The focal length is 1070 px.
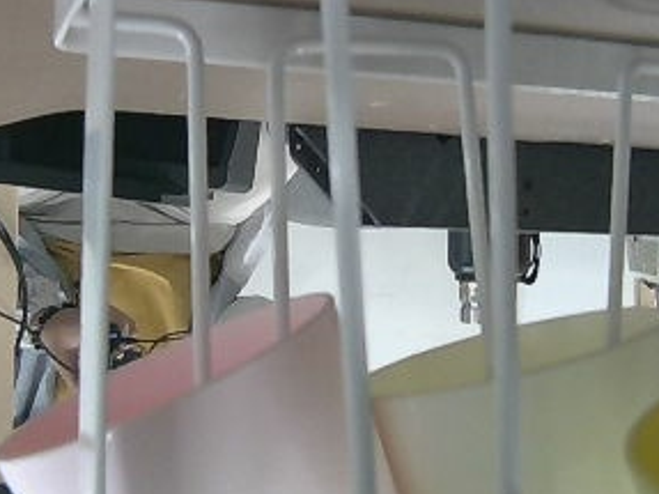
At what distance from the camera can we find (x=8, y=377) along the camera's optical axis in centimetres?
103.2

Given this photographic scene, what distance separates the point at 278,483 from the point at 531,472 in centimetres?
5.1

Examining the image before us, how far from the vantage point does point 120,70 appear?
0.352 meters

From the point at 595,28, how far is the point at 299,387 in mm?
123

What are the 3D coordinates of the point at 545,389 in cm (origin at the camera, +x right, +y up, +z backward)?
(4.3, -2.8, -21.1)

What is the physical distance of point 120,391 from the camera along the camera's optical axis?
249 mm

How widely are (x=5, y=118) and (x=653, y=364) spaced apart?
0.291 m

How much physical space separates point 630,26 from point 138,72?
0.165m

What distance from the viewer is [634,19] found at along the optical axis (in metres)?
0.248

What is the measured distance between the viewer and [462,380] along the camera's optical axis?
0.877ft

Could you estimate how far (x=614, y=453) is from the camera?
0.217 meters

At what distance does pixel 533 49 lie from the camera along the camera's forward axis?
0.890 ft

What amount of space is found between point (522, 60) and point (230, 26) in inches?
3.03

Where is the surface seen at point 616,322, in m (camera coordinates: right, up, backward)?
(0.066, -0.017, -0.244)

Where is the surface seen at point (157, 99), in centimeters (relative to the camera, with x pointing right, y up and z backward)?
(-6.8, 5.8, -42.1)

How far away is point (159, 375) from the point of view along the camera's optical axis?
0.252 m

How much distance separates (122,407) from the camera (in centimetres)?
24.3
